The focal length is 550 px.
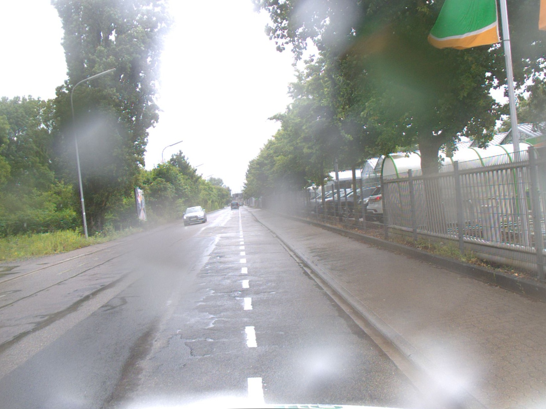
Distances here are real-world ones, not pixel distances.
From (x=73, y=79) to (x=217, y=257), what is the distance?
34.6 metres

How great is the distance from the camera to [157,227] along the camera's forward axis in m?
52.2

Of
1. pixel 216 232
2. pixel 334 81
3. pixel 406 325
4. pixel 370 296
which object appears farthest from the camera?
pixel 216 232

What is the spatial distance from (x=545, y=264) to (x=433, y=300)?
1.46 metres

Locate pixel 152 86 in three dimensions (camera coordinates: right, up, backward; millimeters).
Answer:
(-10282, 9679, -47026)

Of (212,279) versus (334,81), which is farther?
(334,81)

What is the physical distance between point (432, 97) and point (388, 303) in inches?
230

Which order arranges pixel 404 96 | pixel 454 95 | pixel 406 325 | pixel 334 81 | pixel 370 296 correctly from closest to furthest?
pixel 406 325
pixel 370 296
pixel 454 95
pixel 404 96
pixel 334 81

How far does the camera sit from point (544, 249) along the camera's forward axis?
23.3ft

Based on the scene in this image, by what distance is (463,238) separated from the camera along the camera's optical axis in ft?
31.4

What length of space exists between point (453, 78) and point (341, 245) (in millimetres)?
6022

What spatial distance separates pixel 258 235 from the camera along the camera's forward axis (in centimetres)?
2490

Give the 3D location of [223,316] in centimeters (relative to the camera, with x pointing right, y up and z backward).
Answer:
(-66, -142, -732)

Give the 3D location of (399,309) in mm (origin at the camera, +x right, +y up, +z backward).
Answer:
(1644, -1312, -7183)

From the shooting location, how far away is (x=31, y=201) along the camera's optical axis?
74247 mm

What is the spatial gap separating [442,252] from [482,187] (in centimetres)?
170

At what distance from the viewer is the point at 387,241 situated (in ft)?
45.6

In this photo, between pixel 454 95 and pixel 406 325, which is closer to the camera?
pixel 406 325

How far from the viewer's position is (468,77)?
11.0 m

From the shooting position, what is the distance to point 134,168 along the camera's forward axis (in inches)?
1817

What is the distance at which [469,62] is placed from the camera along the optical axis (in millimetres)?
10884

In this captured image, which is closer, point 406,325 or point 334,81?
point 406,325

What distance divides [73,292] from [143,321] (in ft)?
13.6
